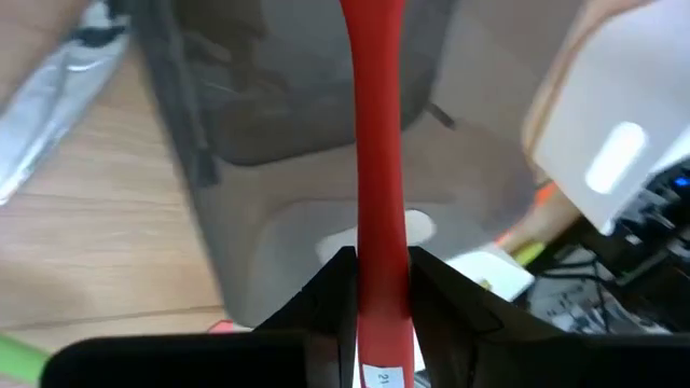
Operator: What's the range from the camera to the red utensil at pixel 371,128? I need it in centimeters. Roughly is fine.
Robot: ~9 centimeters
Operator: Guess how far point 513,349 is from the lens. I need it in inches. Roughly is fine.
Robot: ~2 inches
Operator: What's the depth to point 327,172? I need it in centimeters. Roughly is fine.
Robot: ~21 centimeters
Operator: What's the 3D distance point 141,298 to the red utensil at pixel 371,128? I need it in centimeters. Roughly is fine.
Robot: ~20 centimeters
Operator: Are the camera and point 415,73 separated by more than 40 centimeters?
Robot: Nope
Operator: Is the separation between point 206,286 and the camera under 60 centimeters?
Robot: Yep
